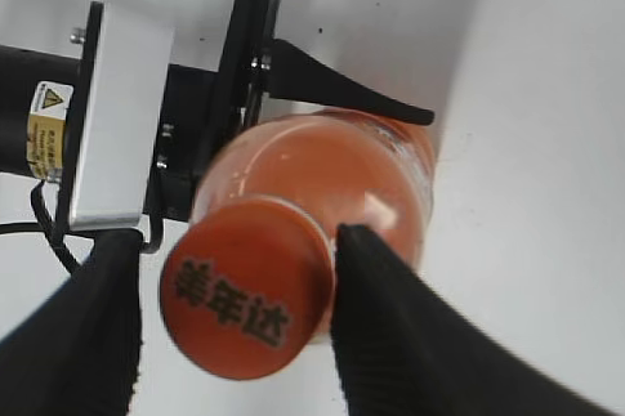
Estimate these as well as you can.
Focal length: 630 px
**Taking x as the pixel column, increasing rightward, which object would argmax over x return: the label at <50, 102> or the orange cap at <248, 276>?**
the orange cap

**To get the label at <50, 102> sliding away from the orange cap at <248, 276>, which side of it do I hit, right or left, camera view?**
right

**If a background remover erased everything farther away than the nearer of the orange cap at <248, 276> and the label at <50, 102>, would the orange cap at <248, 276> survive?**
yes

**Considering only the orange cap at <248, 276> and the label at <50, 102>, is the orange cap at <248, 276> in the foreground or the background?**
the foreground

